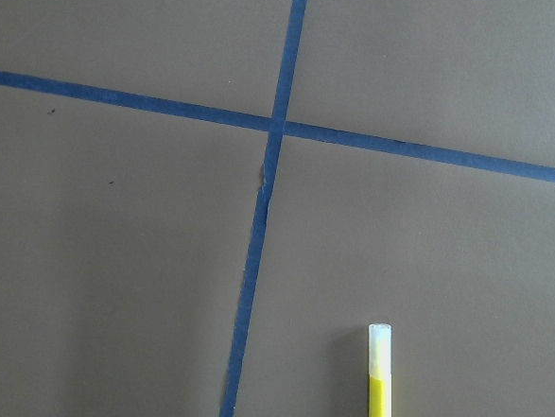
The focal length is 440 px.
the yellow pen seen at (379, 379) depth from viewpoint:
0.306 m.
the surface at (23, 375) z distance from camera:
0.313 m.
sensor-to-surface at (276, 354) distance:
0.316 m.
line length the yellow pen seen at (379, 379) to the surface at (197, 84):
0.244 m.
Euclidean the surface at (546, 352)–the surface at (34, 101):
0.411 m.
the surface at (304, 110) distance to camera:
0.313 m.
camera depth of the surface at (34, 101):
0.308 m.
